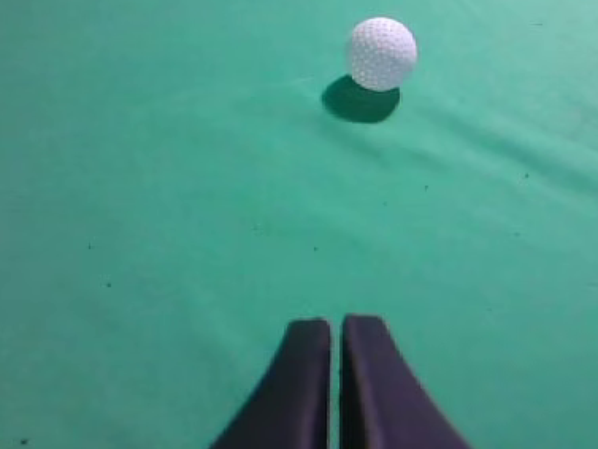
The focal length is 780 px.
the ball width estimate: 1.4 in
